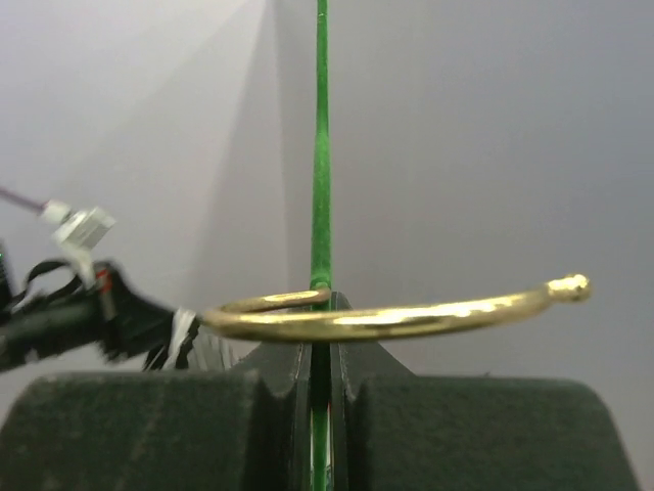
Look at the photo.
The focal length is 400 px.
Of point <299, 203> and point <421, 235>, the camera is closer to point <421, 235>.
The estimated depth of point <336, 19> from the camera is 0.846 m.
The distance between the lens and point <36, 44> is 0.649 m.
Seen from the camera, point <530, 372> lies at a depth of 0.757 m.
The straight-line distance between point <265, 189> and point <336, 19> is 0.428 m.
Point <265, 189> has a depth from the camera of 1.048 m.
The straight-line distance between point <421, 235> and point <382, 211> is 0.107 m.
